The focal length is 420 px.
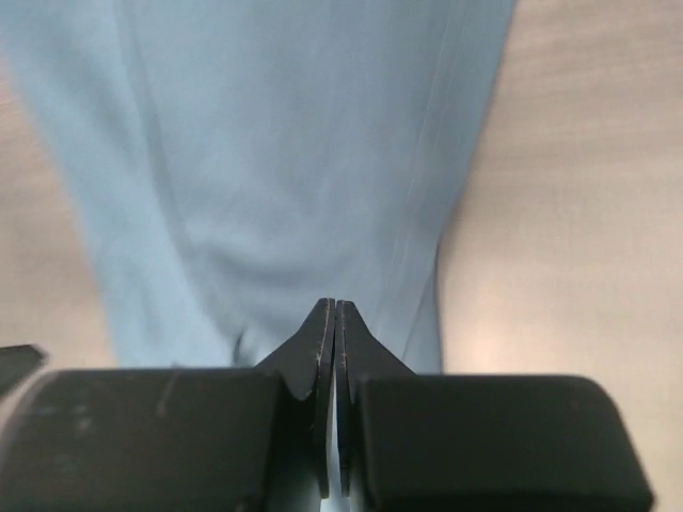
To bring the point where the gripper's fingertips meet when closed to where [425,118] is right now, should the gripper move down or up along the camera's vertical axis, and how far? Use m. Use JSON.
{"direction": "up", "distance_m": 0.075}

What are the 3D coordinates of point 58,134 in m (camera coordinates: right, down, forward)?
(-0.183, -0.078, 0.266)

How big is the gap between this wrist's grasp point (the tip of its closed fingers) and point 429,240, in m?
0.062

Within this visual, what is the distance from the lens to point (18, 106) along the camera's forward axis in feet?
0.897

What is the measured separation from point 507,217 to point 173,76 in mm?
180

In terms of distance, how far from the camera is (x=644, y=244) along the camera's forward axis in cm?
15.4

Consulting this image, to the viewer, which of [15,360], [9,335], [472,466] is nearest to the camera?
[472,466]

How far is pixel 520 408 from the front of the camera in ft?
0.107

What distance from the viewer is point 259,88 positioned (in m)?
0.199

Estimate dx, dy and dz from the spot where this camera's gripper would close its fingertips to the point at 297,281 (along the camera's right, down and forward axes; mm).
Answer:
(-22, -4, 74)

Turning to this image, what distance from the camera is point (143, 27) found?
0.706ft

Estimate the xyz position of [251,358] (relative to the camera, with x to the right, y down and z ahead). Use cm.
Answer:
(-5.6, 6.3, 25.6)

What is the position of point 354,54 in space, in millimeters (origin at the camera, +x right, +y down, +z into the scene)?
(5, -85, 176)

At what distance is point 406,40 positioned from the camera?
0.545ft

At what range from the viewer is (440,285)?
0.630 ft

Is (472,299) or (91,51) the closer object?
(472,299)

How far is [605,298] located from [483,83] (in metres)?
0.097

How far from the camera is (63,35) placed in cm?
23.9

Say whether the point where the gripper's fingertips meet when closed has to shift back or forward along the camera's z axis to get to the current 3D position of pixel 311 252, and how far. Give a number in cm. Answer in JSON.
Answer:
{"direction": "forward", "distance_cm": 6.5}

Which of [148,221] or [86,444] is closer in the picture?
[86,444]

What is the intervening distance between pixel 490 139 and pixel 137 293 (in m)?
0.241

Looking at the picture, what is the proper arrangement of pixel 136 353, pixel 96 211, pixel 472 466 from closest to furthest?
1. pixel 472 466
2. pixel 96 211
3. pixel 136 353

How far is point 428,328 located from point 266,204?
10.3 cm

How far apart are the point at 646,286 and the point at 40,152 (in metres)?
0.352

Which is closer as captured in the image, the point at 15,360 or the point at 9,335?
the point at 15,360

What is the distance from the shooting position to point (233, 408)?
0.033 metres

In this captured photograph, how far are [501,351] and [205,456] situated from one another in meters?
0.181
